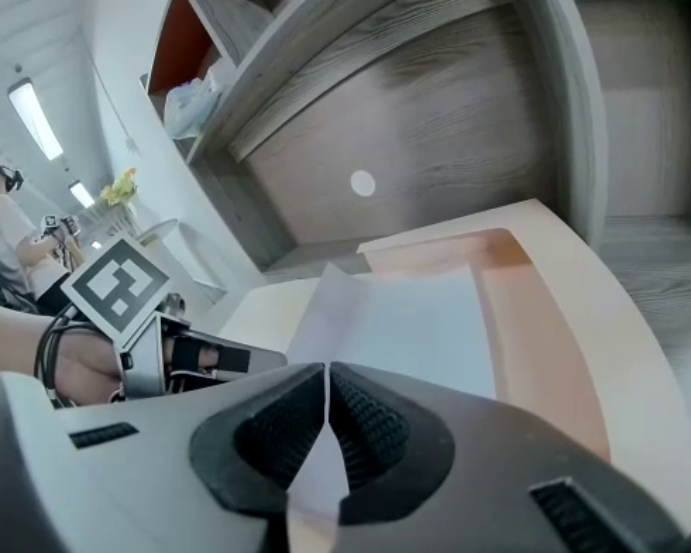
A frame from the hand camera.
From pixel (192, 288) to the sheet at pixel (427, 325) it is 1160 mm.
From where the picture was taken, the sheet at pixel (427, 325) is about 227 mm away.
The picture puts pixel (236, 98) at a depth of 227 mm.
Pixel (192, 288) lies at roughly 965 mm from the camera.
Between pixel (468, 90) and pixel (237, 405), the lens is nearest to pixel (237, 405).
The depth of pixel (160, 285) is 115 mm.
